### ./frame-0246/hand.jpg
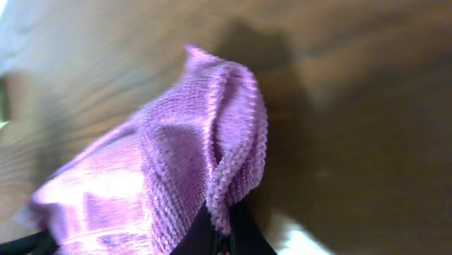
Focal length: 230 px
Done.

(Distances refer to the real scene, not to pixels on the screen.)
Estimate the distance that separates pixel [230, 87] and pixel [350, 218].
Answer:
0.075 metres
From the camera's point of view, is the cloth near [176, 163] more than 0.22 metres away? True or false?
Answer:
False
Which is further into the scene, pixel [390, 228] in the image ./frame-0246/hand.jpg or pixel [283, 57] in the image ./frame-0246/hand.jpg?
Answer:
Pixel [283, 57] in the image ./frame-0246/hand.jpg
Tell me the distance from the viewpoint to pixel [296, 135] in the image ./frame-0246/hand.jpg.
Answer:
0.100 metres
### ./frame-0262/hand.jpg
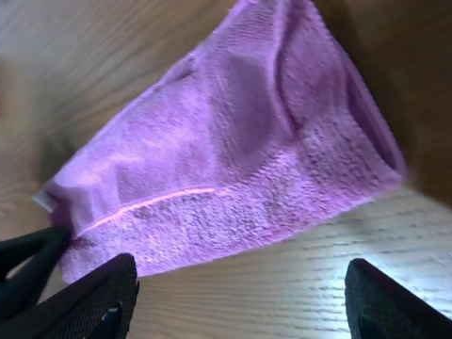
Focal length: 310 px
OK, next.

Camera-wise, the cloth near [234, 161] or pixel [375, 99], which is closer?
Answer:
Pixel [375, 99]
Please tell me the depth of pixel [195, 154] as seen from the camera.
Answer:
0.172 metres
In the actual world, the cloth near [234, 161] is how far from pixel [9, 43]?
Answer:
0.390 metres
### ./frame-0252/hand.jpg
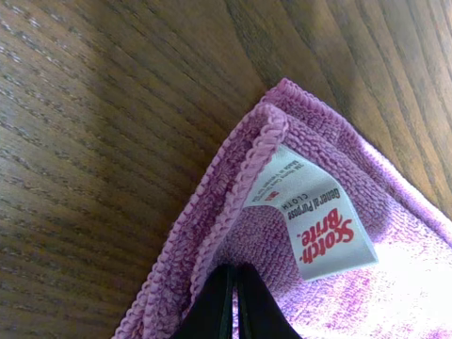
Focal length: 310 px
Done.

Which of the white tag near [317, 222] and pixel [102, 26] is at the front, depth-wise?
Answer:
Pixel [102, 26]
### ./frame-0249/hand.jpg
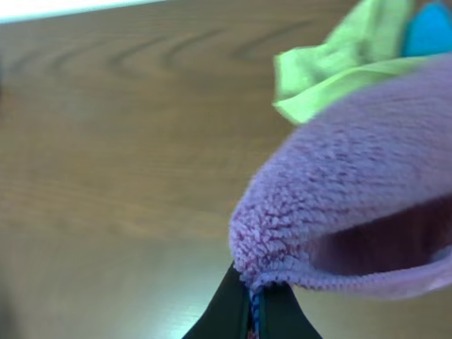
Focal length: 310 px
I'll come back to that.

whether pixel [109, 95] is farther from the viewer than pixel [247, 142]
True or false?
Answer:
True
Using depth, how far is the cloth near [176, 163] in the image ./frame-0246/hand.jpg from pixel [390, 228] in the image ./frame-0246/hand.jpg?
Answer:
0.094 metres
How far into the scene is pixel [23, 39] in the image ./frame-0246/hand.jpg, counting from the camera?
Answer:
0.340 metres
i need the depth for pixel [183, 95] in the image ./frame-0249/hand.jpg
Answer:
0.425 metres
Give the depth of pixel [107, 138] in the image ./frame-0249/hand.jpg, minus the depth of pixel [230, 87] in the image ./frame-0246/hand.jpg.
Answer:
0.342 metres
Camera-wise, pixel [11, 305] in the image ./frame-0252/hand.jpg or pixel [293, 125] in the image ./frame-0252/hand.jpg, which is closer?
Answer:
Pixel [11, 305] in the image ./frame-0252/hand.jpg
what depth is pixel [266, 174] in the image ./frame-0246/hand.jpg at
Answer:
0.108 metres
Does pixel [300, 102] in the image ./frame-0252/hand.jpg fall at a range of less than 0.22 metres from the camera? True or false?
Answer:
True
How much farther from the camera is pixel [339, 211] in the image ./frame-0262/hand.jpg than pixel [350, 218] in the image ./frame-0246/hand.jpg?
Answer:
0.040 metres
